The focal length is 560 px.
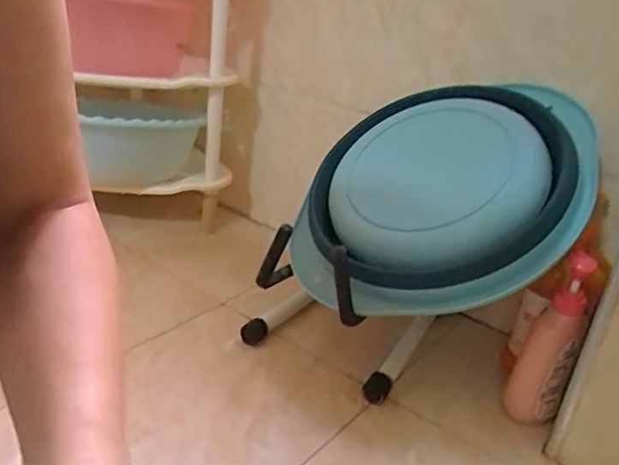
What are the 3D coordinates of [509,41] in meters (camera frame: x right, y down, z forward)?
(0.276, -0.264, 0.781)

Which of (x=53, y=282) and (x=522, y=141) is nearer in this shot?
(x=53, y=282)

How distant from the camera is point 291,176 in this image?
43.87 inches

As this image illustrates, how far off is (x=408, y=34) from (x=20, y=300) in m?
0.710

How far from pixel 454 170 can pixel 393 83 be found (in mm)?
216

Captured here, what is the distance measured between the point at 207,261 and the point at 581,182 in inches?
25.08

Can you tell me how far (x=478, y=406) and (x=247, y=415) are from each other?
0.311 metres

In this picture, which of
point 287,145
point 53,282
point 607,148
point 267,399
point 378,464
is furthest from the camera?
point 287,145

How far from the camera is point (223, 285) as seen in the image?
0.979m

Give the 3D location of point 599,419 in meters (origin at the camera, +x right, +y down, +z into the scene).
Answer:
(0.325, 0.210, 0.632)

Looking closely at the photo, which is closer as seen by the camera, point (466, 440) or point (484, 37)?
point (466, 440)

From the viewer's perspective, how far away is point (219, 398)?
28.30 inches

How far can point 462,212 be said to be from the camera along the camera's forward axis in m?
0.724

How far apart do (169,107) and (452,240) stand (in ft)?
2.430

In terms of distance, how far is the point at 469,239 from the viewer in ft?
2.297

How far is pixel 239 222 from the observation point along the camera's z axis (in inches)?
46.75

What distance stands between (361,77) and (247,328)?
444 millimetres

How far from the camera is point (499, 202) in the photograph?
2.282 feet

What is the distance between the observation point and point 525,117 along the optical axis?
27.80 inches

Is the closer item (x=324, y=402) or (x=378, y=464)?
(x=378, y=464)

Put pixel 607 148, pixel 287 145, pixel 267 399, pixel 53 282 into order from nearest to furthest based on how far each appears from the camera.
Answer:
pixel 53 282
pixel 267 399
pixel 607 148
pixel 287 145

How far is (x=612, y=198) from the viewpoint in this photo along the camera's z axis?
0.782 meters

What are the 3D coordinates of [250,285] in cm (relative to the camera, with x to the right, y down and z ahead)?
(-10.1, 9.2, 97.8)
